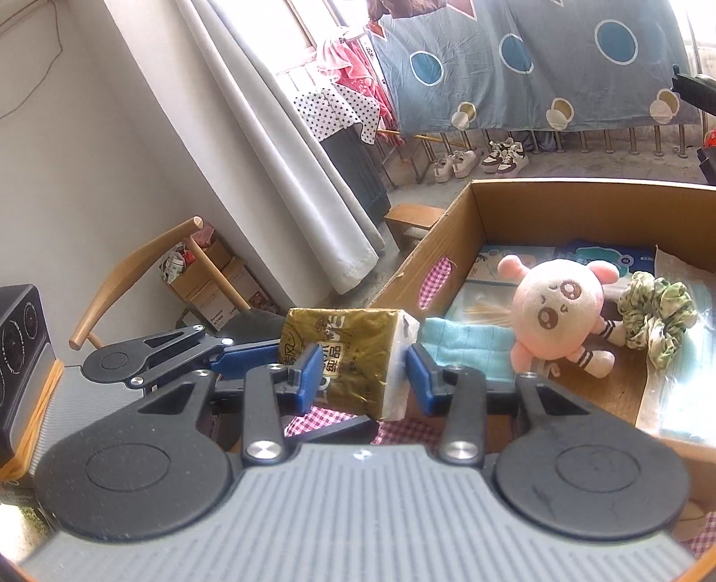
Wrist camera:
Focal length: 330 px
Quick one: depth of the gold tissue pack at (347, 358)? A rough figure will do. I'd say 14 cm.
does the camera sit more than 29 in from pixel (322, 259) yes
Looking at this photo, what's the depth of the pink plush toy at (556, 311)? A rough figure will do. The camera is 26 cm from the pink plush toy at (556, 311).
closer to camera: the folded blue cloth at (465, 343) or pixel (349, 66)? The folded blue cloth at (465, 343).
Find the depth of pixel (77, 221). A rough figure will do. Depth: 115 cm.
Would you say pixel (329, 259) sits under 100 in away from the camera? yes
